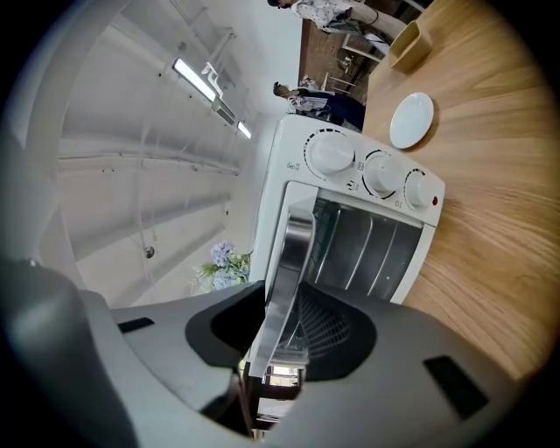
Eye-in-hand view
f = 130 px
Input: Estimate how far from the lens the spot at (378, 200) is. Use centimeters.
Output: ~12.4 cm.
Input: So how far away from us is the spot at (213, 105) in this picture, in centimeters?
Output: ~206.4 cm.
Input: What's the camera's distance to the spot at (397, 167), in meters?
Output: ~0.104 m.
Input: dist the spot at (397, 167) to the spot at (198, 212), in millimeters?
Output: ~4686 mm.
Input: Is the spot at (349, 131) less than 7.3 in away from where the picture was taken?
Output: Yes.
